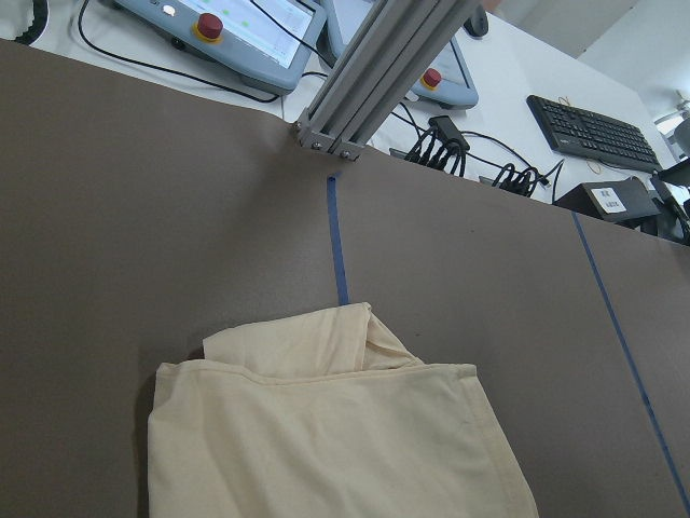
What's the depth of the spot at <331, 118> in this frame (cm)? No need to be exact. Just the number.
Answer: 47
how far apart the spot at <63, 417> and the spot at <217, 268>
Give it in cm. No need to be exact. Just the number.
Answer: 14
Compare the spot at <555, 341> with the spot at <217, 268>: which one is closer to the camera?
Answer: spot at <217, 268>
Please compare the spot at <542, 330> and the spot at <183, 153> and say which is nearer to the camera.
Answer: spot at <183, 153>
